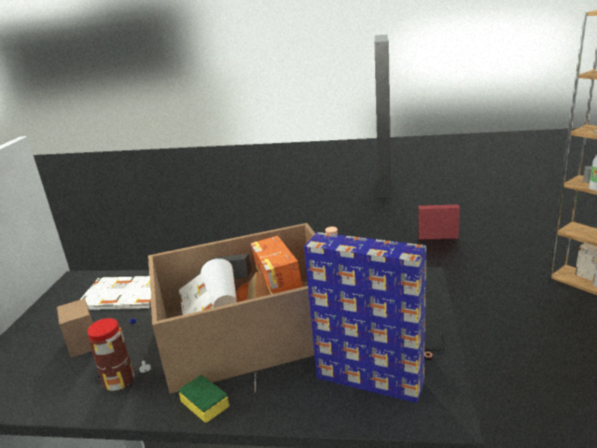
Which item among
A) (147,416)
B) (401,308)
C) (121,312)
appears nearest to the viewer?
(401,308)

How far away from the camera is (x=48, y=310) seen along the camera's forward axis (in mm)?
1386

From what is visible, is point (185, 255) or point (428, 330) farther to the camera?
point (185, 255)

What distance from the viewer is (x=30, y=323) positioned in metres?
1.336

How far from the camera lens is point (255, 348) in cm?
107.2

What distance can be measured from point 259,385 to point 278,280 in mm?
221

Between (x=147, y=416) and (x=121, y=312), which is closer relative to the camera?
(x=147, y=416)

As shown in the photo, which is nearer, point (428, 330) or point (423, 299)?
point (423, 299)

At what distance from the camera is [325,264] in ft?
3.039

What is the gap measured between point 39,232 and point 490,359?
187.5 centimetres

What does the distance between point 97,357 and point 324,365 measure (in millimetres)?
452

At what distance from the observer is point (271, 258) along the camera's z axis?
1.168m

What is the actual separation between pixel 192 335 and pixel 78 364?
0.337m

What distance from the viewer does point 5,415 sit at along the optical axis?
1040 millimetres

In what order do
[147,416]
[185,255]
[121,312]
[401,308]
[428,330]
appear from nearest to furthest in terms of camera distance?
[401,308] → [147,416] → [428,330] → [185,255] → [121,312]

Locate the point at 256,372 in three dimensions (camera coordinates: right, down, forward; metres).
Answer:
(-0.089, 0.311, 1.085)

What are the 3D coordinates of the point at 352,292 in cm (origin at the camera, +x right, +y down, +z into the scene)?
(9.6, 12.2, 92.7)

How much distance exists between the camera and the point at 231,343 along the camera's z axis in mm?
1050

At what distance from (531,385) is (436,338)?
4.206 ft

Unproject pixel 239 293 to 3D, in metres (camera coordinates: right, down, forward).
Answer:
(-0.141, 0.166, 1.241)

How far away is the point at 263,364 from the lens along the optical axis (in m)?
1.094

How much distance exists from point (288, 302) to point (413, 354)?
267 mm

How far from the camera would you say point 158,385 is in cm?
108.2
